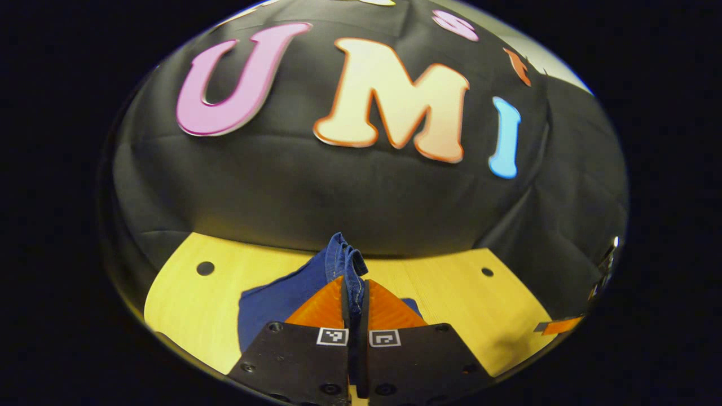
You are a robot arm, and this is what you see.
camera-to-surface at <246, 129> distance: 9.6 in
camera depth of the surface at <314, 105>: 9.7 in
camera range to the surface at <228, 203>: 12.3 in
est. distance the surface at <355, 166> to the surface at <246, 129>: 8.4 in
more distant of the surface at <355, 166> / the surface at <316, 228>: the surface at <316, 228>
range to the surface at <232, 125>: 9.0 in
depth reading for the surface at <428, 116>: 11.0 in
